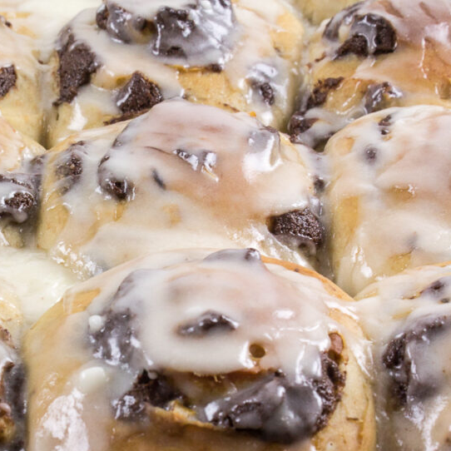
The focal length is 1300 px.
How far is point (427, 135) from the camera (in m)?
0.37
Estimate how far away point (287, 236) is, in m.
0.36
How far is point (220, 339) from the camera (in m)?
0.29
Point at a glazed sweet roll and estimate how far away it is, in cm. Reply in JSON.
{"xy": [199, 393], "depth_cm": 29.4}
